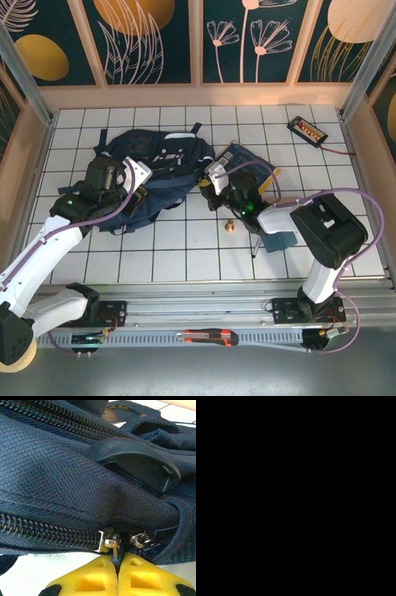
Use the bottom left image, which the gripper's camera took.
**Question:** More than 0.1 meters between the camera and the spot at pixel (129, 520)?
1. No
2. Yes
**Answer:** 1. No

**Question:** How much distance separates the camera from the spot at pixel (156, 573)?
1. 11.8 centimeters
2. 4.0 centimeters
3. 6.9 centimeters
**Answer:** 3. 6.9 centimeters

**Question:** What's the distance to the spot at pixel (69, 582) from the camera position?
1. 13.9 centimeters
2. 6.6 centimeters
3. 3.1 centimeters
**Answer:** 2. 6.6 centimeters

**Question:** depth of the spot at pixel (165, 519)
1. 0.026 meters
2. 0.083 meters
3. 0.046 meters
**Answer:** 2. 0.083 meters

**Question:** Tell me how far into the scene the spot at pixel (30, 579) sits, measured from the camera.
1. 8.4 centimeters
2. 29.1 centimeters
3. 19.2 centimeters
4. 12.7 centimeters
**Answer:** 3. 19.2 centimeters

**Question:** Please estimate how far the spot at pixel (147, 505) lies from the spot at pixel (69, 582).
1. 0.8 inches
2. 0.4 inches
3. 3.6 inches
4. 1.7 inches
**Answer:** 4. 1.7 inches

